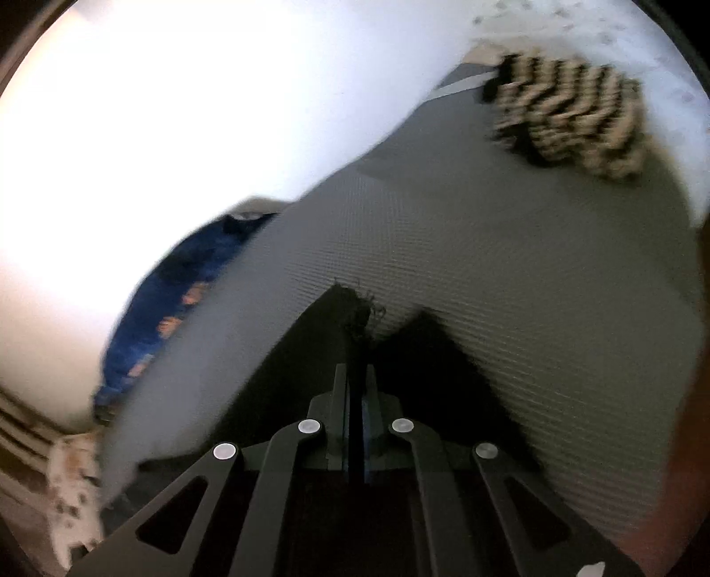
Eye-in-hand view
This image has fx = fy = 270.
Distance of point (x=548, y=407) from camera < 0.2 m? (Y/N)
Y

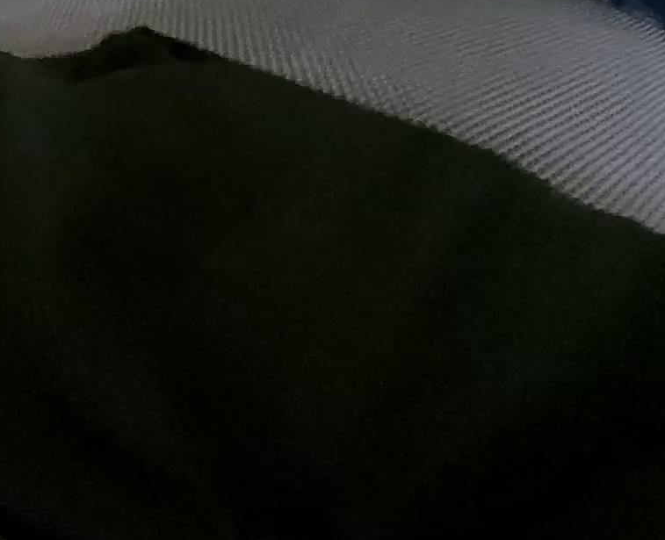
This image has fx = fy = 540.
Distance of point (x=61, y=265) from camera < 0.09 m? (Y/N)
N

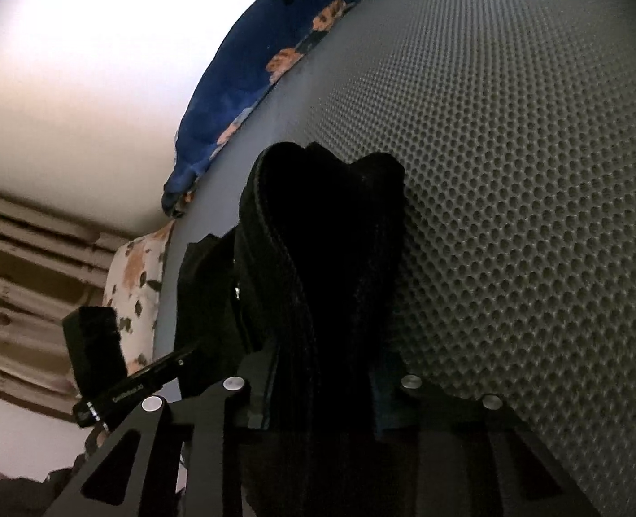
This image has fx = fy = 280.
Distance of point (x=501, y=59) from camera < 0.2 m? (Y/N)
Y

